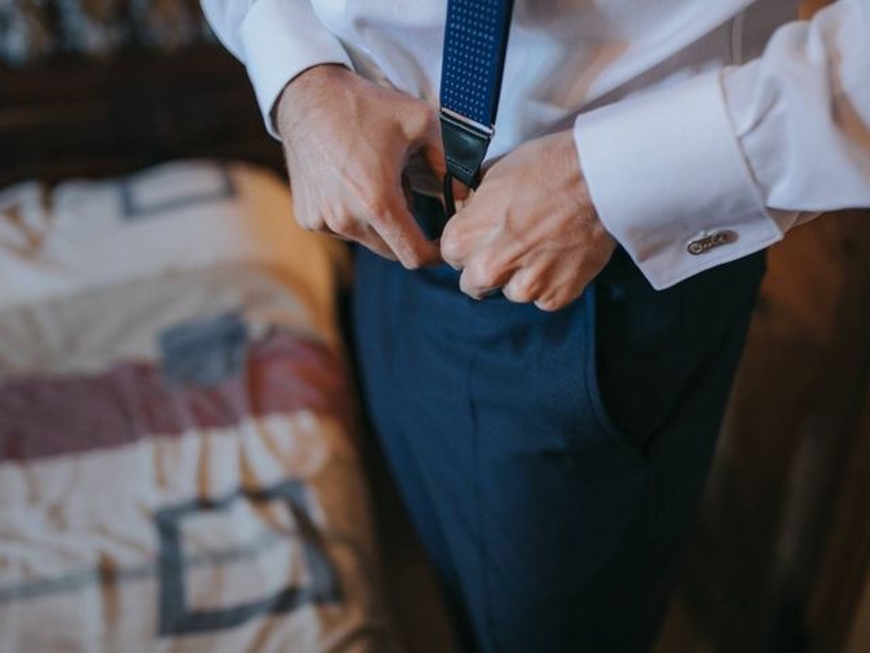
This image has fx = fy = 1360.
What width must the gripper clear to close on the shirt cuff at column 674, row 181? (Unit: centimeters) It's about 10.0 centimeters across.
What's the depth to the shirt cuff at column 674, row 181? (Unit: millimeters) Estimated at 717 millimeters.
